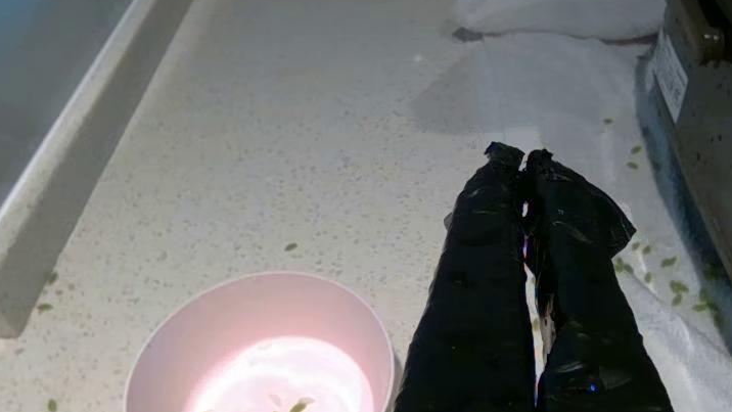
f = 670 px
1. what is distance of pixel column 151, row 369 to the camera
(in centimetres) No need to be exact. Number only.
32
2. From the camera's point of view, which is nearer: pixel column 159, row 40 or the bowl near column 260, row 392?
bowl near column 260, row 392
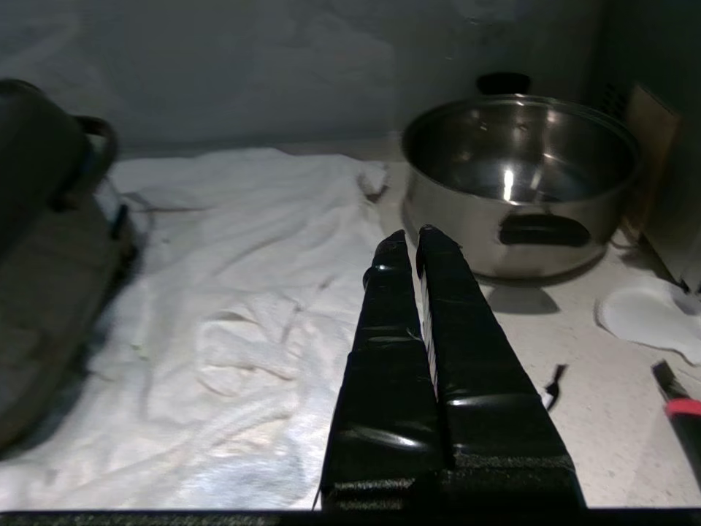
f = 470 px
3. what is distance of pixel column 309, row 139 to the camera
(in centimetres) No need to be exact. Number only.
73
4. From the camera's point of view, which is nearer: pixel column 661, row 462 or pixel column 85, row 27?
pixel column 661, row 462
